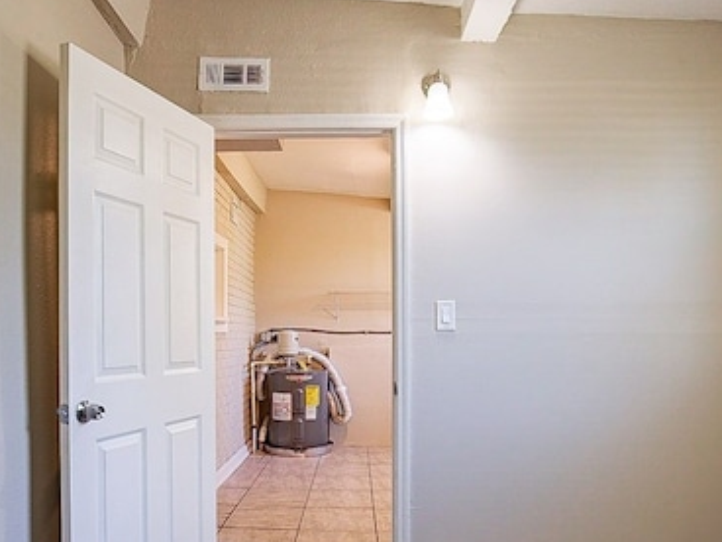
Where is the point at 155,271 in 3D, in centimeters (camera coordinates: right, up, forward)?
(-70, -1, 208)

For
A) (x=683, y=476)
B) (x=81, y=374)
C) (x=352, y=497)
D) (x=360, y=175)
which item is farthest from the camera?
(x=360, y=175)

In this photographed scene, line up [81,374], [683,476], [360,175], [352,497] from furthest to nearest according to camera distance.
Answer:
1. [360,175]
2. [352,497]
3. [683,476]
4. [81,374]

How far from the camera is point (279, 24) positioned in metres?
2.54

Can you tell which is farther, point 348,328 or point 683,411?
point 348,328

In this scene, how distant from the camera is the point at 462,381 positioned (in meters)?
2.43

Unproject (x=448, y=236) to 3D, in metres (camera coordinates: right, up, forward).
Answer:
(0.35, 0.13, 2.47)

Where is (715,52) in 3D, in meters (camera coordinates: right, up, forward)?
(1.41, 0.86, 2.55)

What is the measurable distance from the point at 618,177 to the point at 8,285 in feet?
7.20

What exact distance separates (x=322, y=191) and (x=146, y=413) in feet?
13.6

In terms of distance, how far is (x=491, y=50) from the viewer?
2551 millimetres

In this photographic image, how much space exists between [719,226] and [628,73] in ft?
2.32

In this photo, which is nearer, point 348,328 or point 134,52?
point 134,52

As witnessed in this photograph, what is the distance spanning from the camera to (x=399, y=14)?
2557mm

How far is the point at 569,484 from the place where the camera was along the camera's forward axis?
2400mm

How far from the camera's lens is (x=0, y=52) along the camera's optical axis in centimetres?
168

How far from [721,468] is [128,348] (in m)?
2.30

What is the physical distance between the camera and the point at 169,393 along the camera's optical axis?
6.90ft

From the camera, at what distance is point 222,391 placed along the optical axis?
4.43 meters

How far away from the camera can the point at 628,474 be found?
2.41 meters

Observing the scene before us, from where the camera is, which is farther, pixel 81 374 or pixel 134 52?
pixel 134 52

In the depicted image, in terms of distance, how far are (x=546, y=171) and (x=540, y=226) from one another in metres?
0.22

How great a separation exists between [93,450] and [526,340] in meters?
1.62
